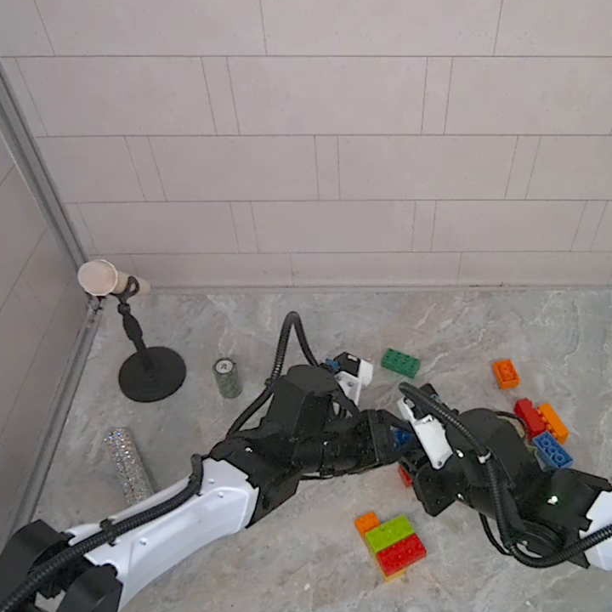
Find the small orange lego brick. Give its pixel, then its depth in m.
(507, 378), 1.064 m
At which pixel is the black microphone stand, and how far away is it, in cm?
(152, 374), 106.6 cm
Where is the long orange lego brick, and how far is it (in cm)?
(555, 421), 100.4 cm
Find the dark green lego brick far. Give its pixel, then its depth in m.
(399, 361), 1.087 m
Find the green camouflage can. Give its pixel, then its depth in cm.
(226, 369), 100.7 cm
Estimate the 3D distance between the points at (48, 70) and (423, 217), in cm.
63.0
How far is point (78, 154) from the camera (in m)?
1.023
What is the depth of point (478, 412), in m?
0.642
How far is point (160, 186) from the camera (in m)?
1.067
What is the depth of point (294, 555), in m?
0.883
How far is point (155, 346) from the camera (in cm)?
110.8
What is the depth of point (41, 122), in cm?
97.1
